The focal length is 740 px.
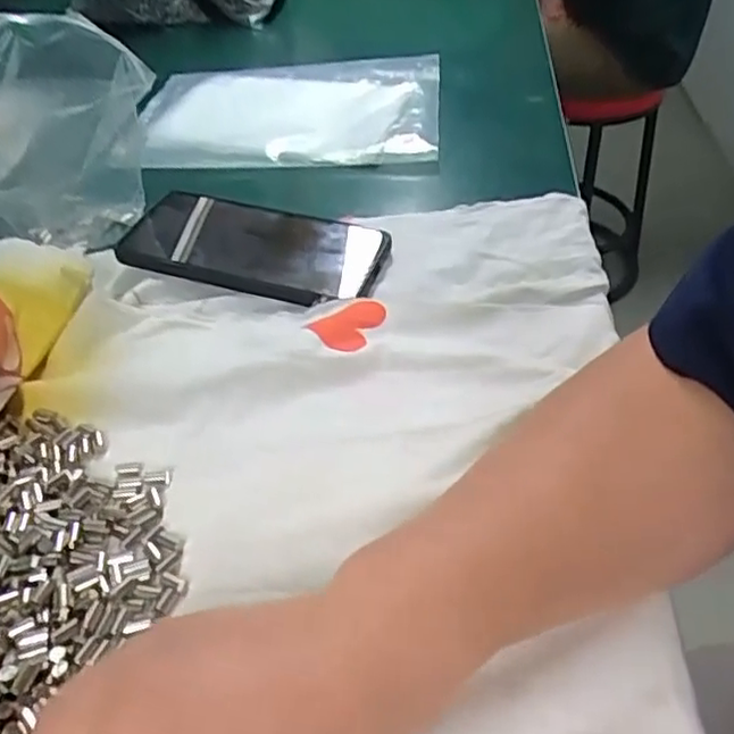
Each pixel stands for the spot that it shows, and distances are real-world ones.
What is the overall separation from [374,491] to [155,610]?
10.3 centimetres

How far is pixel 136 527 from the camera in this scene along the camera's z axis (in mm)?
321

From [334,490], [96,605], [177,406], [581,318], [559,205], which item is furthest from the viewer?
[559,205]

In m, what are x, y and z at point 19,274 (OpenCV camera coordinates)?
(-0.192, -0.051, 0.409)

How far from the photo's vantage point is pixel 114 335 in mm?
416

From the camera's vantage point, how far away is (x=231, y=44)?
0.804 meters

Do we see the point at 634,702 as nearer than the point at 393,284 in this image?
Yes

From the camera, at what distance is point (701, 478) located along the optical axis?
265 millimetres

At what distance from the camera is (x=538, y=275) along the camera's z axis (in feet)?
1.458

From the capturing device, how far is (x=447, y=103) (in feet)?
2.032

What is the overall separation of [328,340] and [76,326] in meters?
0.142

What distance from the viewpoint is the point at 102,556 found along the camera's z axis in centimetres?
31.1

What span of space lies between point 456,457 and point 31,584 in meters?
0.188

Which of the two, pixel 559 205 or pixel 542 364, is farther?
pixel 559 205

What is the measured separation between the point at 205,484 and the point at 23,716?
11.7 centimetres

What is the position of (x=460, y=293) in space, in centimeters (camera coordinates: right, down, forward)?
(5.5, -4.3, 43.4)

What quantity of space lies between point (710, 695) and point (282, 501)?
25.8cm

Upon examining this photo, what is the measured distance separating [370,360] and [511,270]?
11.6 centimetres

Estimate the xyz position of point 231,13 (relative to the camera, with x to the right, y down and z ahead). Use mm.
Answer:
(-151, -394, 824)

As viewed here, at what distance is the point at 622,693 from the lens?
0.260 metres

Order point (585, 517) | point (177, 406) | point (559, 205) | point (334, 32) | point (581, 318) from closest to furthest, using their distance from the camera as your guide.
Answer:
1. point (585, 517)
2. point (177, 406)
3. point (581, 318)
4. point (559, 205)
5. point (334, 32)

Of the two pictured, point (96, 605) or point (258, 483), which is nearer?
point (96, 605)

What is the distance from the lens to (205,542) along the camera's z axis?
319mm
